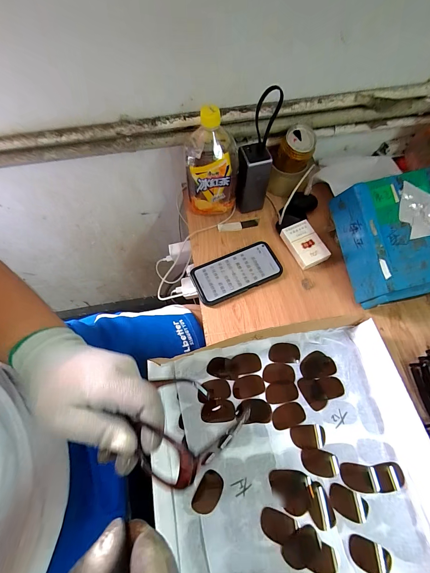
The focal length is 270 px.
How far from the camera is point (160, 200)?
669 millimetres

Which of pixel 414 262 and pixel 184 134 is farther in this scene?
pixel 184 134

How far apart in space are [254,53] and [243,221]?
0.27 meters

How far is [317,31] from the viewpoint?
0.41m

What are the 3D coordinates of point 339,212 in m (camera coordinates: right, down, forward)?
(0.220, -0.130, 0.472)

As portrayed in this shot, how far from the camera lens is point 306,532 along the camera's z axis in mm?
344

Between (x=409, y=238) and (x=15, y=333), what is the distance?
53.6 cm

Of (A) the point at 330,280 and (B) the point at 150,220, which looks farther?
(B) the point at 150,220

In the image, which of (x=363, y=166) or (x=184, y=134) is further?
(x=363, y=166)

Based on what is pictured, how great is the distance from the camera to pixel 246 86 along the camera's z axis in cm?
46.1

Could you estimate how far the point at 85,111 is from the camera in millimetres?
460

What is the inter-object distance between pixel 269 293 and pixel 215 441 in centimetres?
26.2

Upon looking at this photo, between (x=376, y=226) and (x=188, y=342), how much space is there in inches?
14.15

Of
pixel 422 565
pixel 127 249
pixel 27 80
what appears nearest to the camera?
pixel 422 565

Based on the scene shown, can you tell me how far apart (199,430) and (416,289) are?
393 millimetres

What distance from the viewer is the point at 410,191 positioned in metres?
0.43

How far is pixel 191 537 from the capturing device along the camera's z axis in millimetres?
342

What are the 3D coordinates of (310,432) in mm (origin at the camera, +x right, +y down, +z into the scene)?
(141, 216, 395)

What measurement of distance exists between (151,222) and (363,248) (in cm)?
53.6

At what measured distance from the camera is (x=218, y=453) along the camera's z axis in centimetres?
38.3

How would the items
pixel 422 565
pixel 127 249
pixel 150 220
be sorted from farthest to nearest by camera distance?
pixel 127 249
pixel 150 220
pixel 422 565

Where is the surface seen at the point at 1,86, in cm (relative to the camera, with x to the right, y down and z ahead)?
(-32.4, -30.5, 40.7)

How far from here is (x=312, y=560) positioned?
1.090 feet
